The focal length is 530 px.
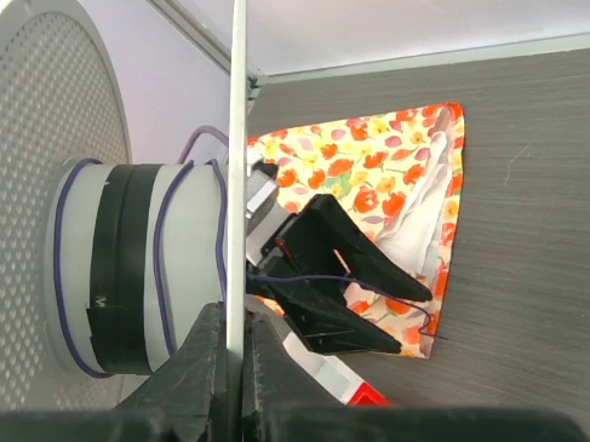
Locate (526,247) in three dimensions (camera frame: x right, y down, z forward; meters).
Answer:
(0.250, 0.030, 0.592)

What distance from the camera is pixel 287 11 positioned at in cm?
87.4

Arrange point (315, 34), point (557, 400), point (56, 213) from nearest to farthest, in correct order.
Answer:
1. point (56, 213)
2. point (557, 400)
3. point (315, 34)

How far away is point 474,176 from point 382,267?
286mm

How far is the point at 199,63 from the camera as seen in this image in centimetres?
105.1

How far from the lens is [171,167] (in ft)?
0.576

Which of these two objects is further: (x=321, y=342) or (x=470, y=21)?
(x=470, y=21)

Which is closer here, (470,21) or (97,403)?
(97,403)

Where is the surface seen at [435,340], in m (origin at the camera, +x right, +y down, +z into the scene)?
(0.158, 0.137, 0.602)

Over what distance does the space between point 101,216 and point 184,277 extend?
0.108ft

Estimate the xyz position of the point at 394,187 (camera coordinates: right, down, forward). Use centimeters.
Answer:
(13.1, -4.4, 71.9)

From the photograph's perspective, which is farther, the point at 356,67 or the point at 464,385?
the point at 356,67

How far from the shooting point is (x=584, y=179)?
1.934 ft

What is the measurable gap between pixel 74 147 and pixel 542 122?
611mm

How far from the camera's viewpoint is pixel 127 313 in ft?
0.523

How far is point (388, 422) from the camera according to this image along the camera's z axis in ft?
0.113

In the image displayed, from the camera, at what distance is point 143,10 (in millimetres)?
952

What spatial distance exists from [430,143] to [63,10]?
1.991ft

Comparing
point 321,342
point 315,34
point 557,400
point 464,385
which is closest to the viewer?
point 321,342

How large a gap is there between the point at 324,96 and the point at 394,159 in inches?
9.53

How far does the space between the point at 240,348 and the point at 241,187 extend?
3.4 cm

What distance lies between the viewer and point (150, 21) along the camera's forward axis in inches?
37.99

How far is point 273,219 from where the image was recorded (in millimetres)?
447
